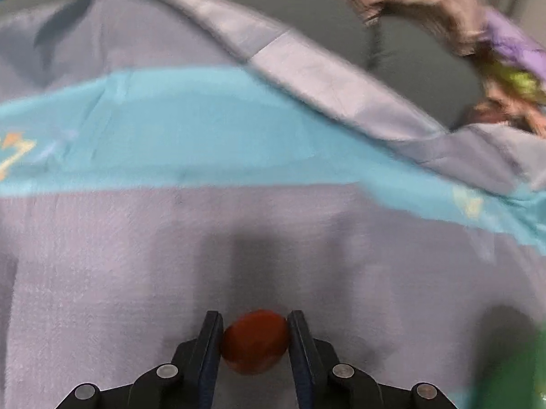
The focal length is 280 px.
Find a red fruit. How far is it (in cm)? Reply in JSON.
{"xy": [255, 341], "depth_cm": 10.5}
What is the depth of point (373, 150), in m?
0.303
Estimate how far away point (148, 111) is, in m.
0.278
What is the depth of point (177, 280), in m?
0.169
